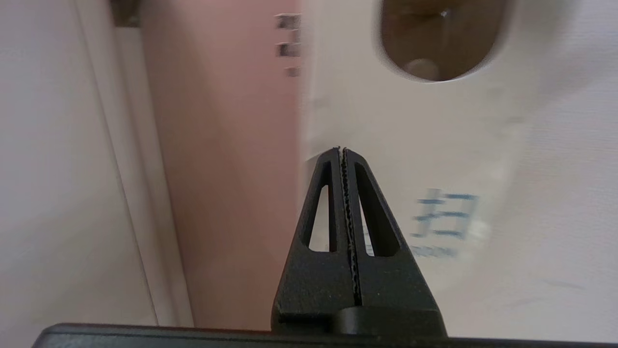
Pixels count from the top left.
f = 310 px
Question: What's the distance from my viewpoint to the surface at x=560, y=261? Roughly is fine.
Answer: It's roughly 20 cm from the lens.

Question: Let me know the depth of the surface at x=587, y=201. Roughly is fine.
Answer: That's 17 cm.

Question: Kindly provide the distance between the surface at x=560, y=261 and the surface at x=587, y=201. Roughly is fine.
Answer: Looks like 4 cm.

